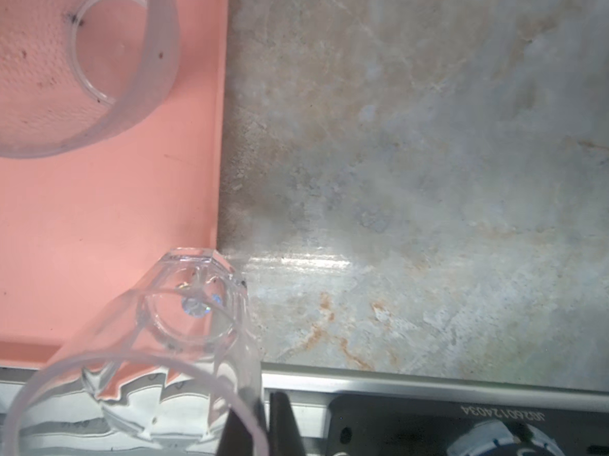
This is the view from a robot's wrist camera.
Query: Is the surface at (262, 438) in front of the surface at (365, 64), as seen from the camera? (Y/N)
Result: Y.
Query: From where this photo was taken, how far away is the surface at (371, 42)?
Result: About 0.160 metres.
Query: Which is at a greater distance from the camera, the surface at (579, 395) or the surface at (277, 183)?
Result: The surface at (579, 395).
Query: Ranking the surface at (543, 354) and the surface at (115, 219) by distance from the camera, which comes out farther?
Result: The surface at (543, 354).
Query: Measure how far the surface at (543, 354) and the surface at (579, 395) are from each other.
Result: About 0.035 metres.
